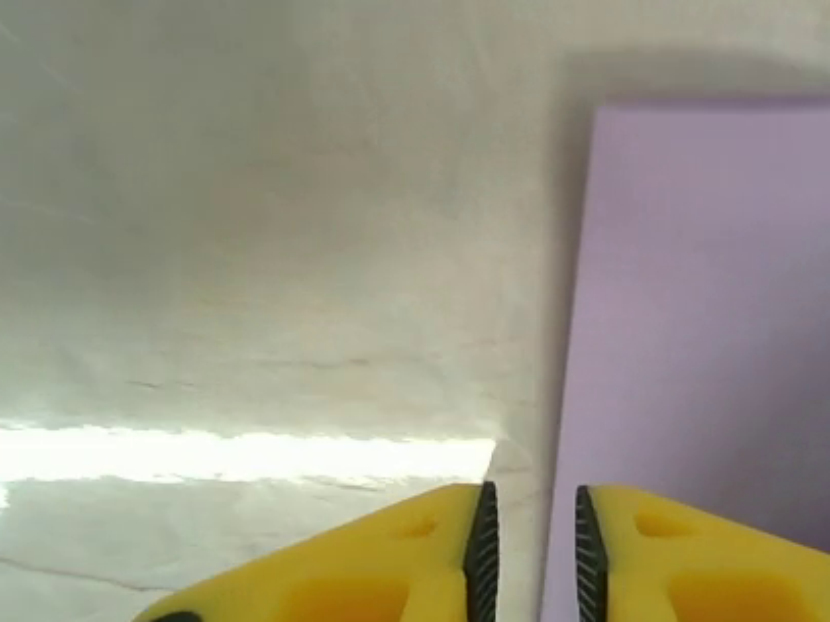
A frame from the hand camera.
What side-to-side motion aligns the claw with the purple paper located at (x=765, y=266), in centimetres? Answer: Right: 4.6 centimetres
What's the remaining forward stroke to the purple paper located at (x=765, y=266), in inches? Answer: ~2.7 inches
